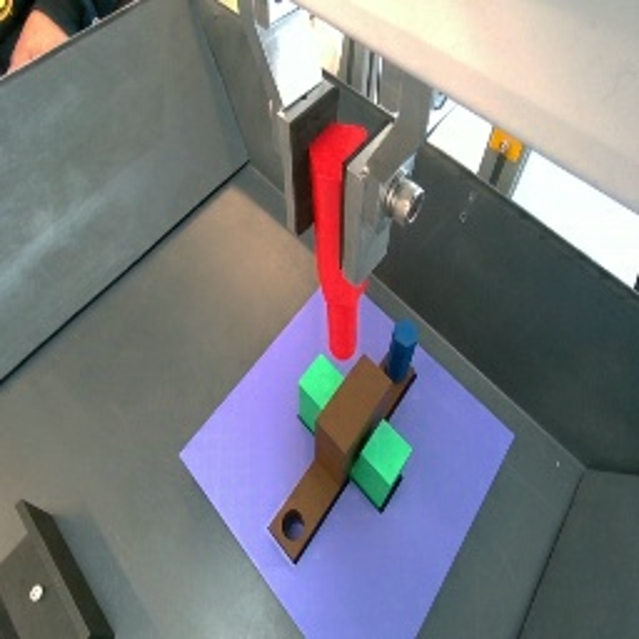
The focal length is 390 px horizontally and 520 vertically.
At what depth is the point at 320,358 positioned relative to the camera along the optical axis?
13.62 inches

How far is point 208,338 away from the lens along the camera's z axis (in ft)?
1.568

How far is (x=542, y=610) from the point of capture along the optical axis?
34.5cm

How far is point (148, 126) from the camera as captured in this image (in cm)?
52.7

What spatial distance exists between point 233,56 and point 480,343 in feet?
1.389

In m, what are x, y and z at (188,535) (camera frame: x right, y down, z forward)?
(-0.124, 0.162, 0.386)

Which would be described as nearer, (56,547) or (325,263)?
(325,263)

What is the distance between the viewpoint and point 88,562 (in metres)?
0.376

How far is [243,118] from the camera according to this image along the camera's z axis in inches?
22.59

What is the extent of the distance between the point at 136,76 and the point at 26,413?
13.62 inches

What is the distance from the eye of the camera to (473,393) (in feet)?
1.478

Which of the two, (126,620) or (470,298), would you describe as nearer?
(126,620)

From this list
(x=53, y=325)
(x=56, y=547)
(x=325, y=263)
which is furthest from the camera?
(x=53, y=325)

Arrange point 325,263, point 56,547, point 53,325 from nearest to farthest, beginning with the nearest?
point 325,263
point 56,547
point 53,325

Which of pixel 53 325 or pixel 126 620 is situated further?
pixel 53 325

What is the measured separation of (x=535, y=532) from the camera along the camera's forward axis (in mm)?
388

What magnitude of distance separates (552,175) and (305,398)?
496 mm

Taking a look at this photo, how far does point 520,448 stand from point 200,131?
51.8cm

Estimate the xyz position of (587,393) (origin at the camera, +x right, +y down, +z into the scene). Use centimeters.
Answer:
(26.7, 5.4, 37.4)

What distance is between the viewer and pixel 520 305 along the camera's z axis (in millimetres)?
386

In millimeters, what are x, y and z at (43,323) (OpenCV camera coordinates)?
(-327, 4, 469)

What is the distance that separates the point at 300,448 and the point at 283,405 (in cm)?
3.7

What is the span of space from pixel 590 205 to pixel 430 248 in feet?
0.996
